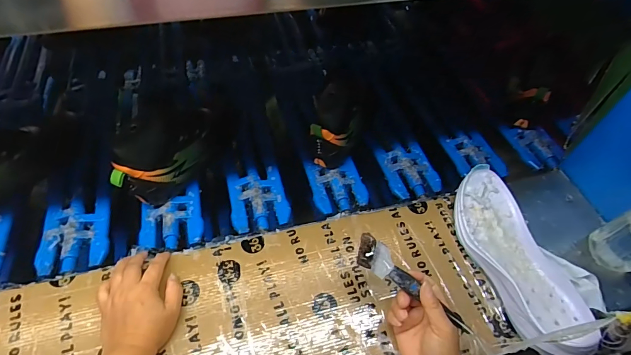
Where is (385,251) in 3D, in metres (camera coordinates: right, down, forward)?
(0.086, 0.091, 0.432)

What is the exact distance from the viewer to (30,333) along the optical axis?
433mm

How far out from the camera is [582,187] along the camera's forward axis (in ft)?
1.968

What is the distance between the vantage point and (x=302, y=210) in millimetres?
814

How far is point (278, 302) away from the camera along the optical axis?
1.530 ft

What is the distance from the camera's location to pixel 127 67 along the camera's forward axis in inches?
30.84

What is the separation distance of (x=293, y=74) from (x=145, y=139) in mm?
369

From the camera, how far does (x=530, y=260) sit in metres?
0.494

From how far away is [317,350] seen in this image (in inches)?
17.05

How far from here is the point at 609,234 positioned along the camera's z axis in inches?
19.85

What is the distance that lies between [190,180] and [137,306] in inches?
9.69

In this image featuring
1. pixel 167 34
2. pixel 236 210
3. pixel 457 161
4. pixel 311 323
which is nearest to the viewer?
pixel 311 323

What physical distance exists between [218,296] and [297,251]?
0.399 feet

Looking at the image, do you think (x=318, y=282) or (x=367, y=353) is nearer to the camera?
(x=367, y=353)

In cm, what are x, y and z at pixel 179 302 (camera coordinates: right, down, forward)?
(-17.0, 15.7, 44.6)

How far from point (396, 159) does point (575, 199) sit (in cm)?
30.3

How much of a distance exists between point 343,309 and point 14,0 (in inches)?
17.33

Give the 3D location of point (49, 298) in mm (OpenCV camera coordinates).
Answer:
(-337, 153, 456)

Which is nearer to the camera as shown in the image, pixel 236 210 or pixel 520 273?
pixel 520 273

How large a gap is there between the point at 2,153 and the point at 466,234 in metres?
0.704

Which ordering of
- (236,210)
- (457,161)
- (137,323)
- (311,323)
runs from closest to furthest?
(137,323) → (311,323) → (236,210) → (457,161)

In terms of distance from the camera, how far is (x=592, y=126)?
1.889 ft

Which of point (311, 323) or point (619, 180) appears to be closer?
point (311, 323)
